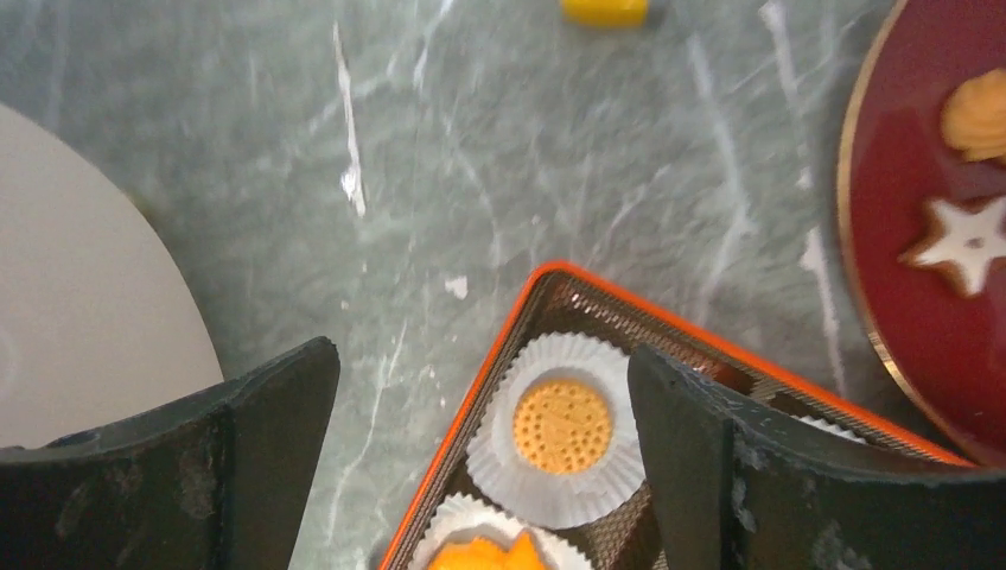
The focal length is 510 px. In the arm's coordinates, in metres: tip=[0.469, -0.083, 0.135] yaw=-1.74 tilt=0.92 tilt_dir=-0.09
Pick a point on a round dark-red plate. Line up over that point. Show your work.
Round dark-red plate: pixel (937, 331)
Where the gripper would land: (503, 335)
Offset right in the picture: about 0.202 m
Offset up in the picture: about 0.002 m
Picture right, in the arm's axes = (cos(yaw), sin(yaw)) = (cos(-1.74), sin(-1.74)) = (-0.168, -0.986)
Picture up, in the arm's axes = (-sin(yaw), cos(yaw)) = (0.986, -0.168)
Move = offset right * picture right + offset up * picture up = 0.202 * (-0.168, -0.986) + 0.002 * (0.986, -0.168) = (-0.032, -0.200) m
Goal = tip + move = (0.469, -0.083) + (-0.032, -0.200) = (0.437, -0.283) m
Length of the move = sqrt((-0.032)^2 + (-0.200)^2) = 0.203 m
Lined up already (within 0.02 m)? 0.203 >= 0.02, so no
